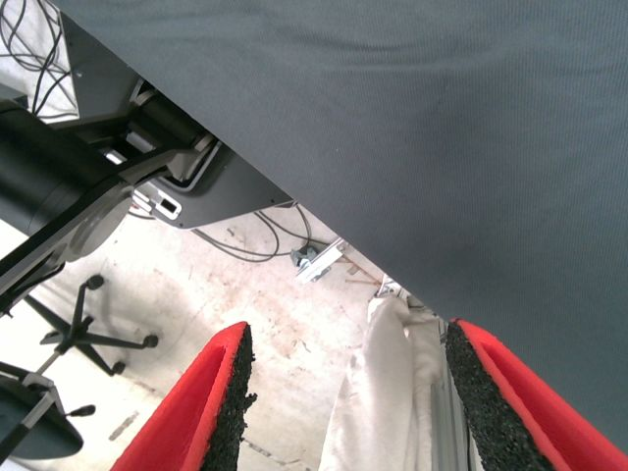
* **nearest to cam (the surface at (41, 232)|the surface at (144, 331)):** The surface at (41, 232)
* **nearest to cam (the surface at (557, 207)|the surface at (590, 58)):** The surface at (590, 58)
* **nearest to cam (the surface at (279, 179)|the surface at (269, 330)):** The surface at (279, 179)
